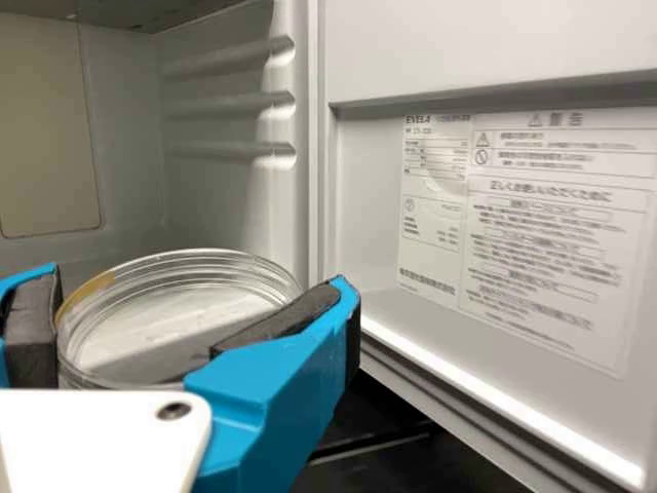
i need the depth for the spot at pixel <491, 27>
About 0.237 m.
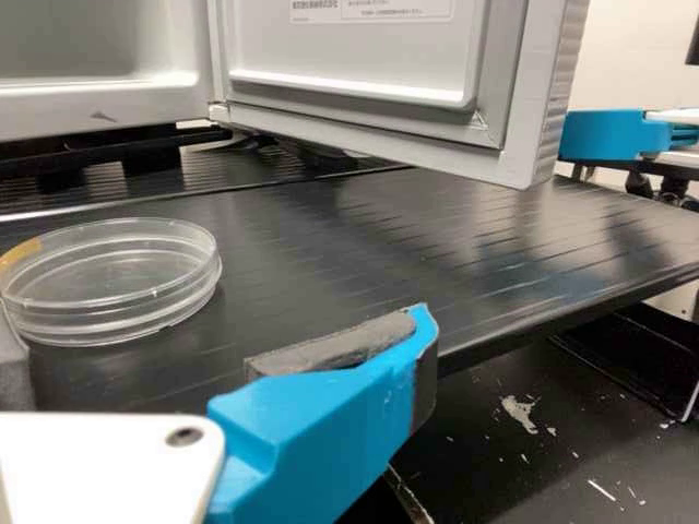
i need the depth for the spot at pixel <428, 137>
About 0.308 m.
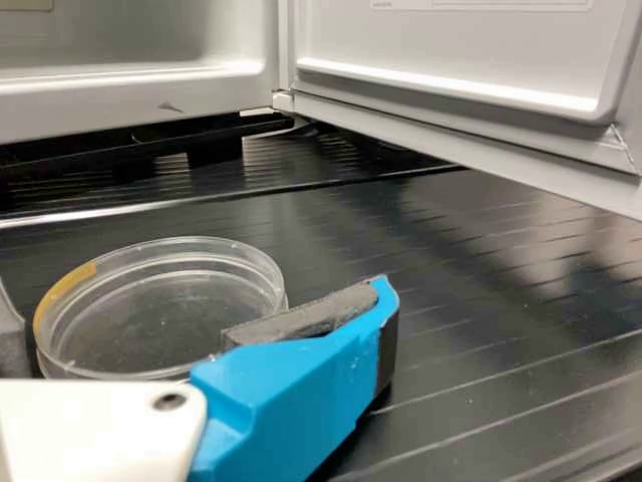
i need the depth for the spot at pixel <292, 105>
About 0.439 m.
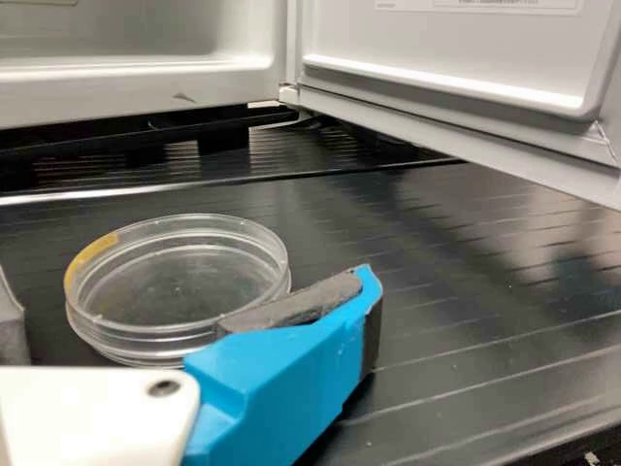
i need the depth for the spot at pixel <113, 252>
About 0.213 m.
